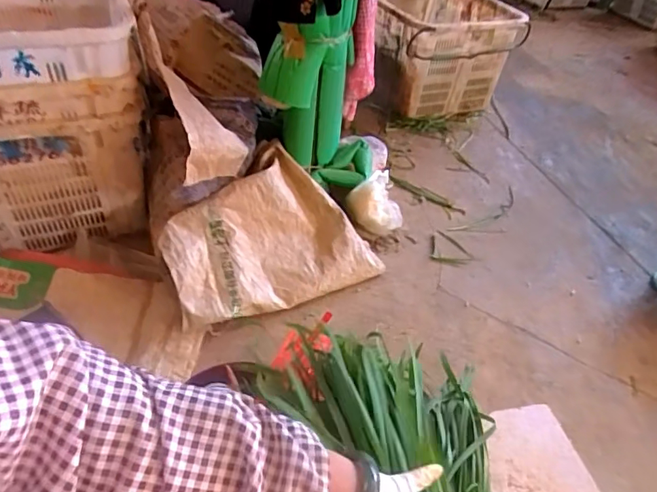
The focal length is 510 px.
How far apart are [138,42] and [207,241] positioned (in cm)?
41.4

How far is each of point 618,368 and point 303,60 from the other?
39.27 inches

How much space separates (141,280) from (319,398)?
672mm

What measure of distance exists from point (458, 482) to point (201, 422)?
1.086ft

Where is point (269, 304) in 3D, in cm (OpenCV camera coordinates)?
(-12.8, 12.8, 110.6)

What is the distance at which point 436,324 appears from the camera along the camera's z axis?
117.0cm

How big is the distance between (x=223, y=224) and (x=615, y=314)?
0.998m

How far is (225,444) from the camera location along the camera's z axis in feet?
1.118

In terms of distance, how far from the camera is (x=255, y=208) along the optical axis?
1.165 meters

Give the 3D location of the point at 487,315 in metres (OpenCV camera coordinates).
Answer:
(0.385, 0.167, 1.229)

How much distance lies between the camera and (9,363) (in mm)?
288

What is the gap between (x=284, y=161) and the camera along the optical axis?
4.112 ft

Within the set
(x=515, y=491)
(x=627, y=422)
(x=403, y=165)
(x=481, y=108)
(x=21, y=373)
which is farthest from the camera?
(x=481, y=108)

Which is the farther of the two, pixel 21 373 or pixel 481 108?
pixel 481 108

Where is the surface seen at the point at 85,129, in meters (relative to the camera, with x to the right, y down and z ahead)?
(-0.470, -0.225, 0.980)

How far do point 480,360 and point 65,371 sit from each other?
97.3 centimetres

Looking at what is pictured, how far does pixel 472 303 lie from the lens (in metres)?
1.250

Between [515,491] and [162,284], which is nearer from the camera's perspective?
[515,491]

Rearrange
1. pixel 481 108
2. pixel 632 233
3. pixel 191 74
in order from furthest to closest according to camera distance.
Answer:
1. pixel 481 108
2. pixel 632 233
3. pixel 191 74

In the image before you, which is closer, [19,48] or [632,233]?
[19,48]

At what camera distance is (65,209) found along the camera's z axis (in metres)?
1.106

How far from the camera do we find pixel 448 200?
5.217 ft

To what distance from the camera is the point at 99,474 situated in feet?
1.033
